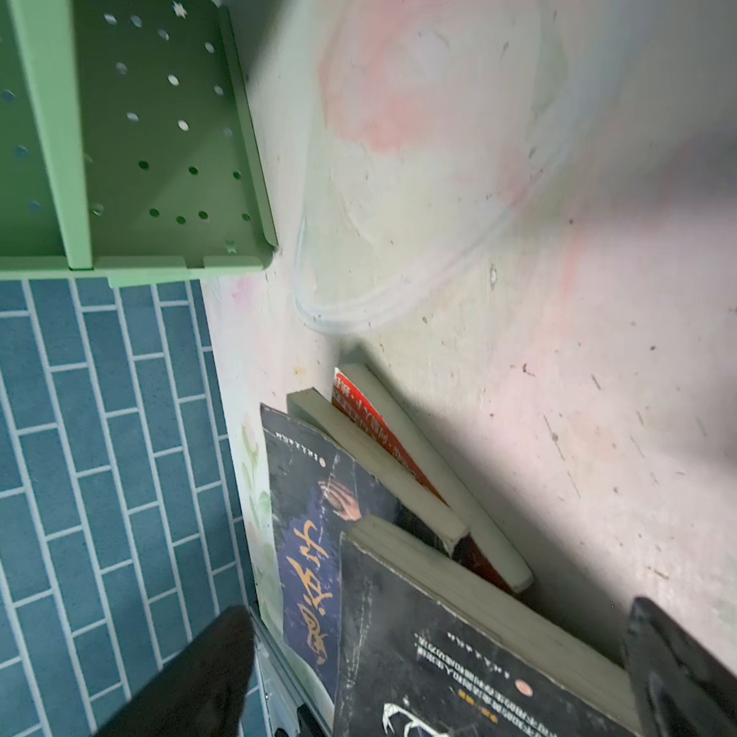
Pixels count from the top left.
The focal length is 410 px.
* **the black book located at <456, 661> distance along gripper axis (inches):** 1.3
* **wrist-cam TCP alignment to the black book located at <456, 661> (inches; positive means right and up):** [0.4, -2.7]
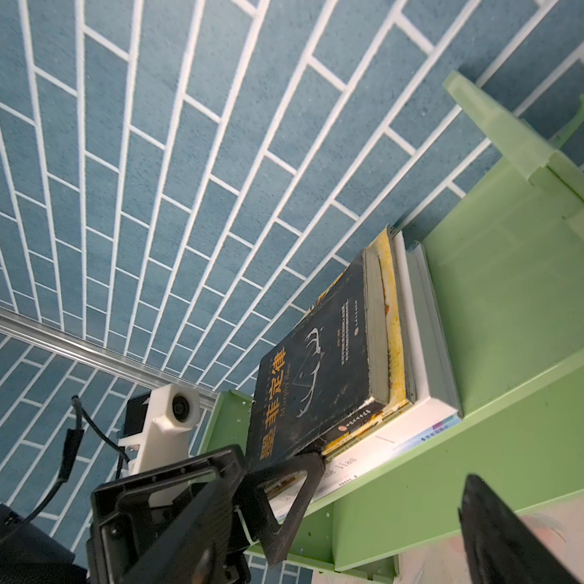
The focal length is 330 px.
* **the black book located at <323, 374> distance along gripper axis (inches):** 6.4
